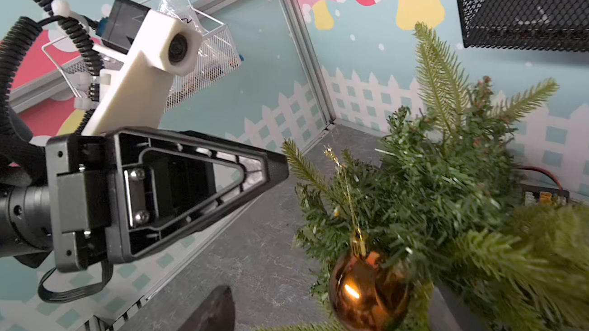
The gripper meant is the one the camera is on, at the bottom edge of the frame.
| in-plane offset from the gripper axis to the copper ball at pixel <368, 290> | right 1 in, then down 2 in |
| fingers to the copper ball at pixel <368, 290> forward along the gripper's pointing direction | 2 in |
